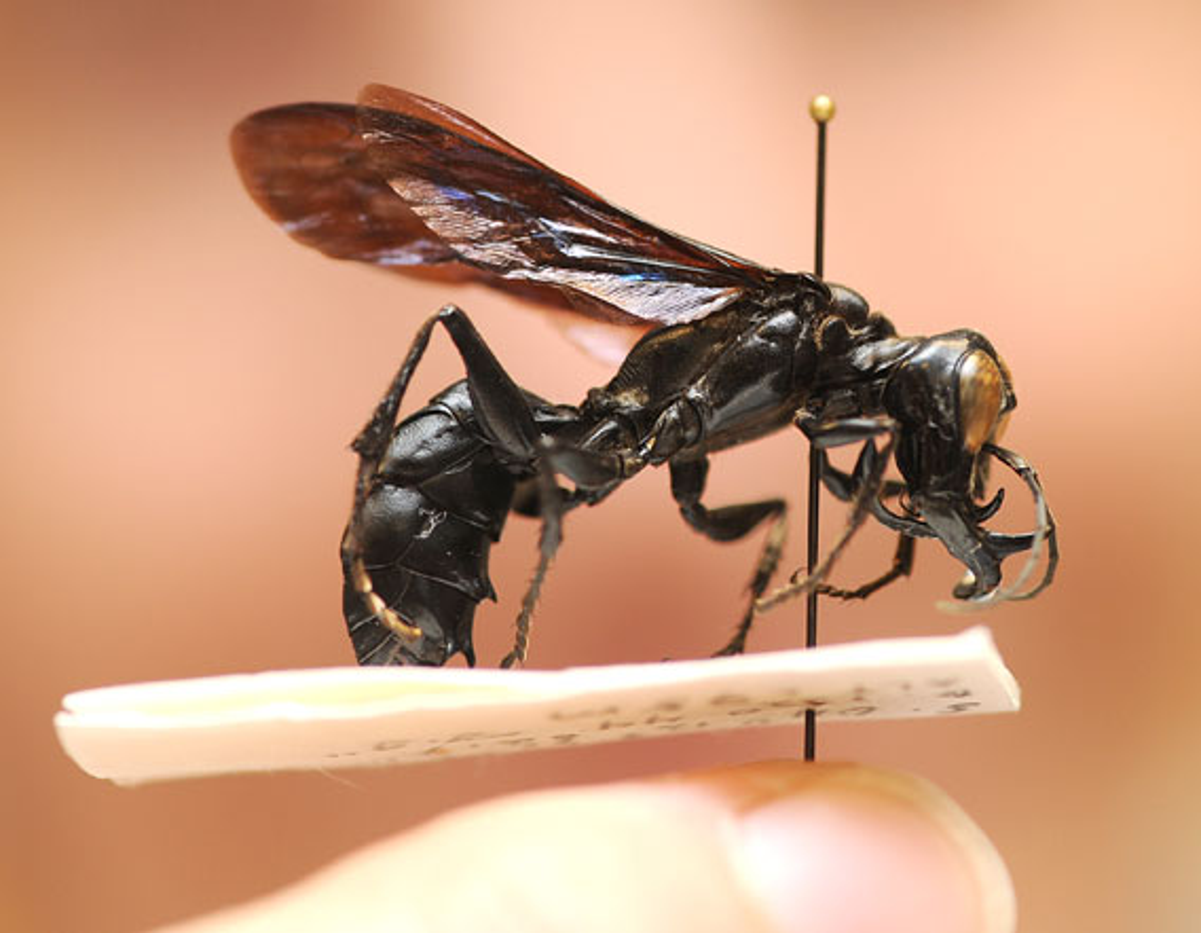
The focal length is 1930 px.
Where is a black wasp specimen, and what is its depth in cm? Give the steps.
Pixel: (645, 409)
Edges: (252, 193), (1051, 523)
Span in the image = √((1051 - 252)² + (523 - 193)²) = 864 px
Physical span ≈ 4.1 cm
Distance from the camera = focal length · physical span / span in the image = 1930 · 4.1 / 864 = 9.2 cm
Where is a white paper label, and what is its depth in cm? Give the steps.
Pixel: (512, 705)
Edges: (64, 739), (1011, 680)
Span in the image = √((1011 - 64)² + (739 - 680)²) = 949 px
Physical span ≈ 3.7 cm
Distance from the camera = focal length · physical span / span in the image = 1930 · 3.7 / 949 = 7.5 cm
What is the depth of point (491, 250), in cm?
9.0
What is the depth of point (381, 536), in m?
0.09
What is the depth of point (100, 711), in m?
0.08
